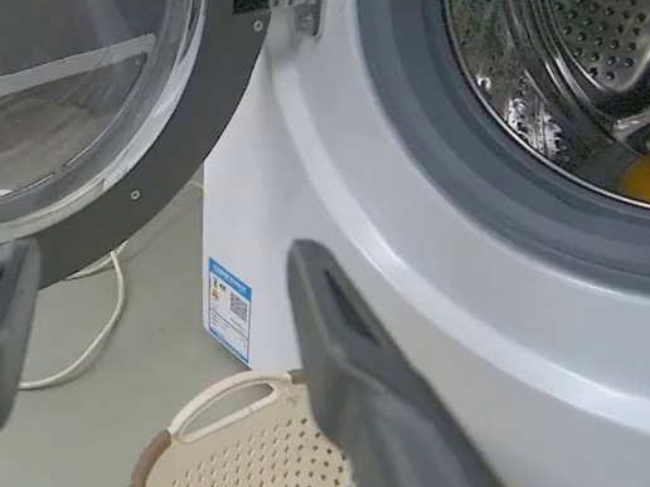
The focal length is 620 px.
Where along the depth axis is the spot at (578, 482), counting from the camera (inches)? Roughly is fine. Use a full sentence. The camera is separated from the spot at (578, 482) by 18 in.
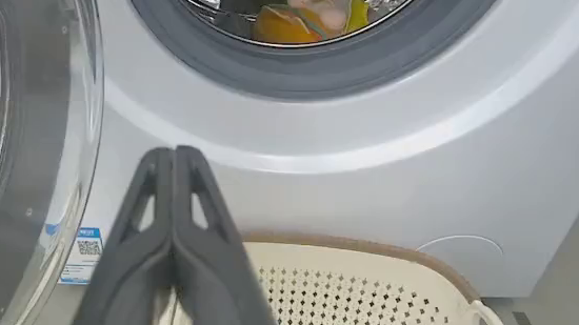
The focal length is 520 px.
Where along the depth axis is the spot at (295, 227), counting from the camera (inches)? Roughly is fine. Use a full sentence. The camera is separated from the spot at (295, 227) by 24 in.
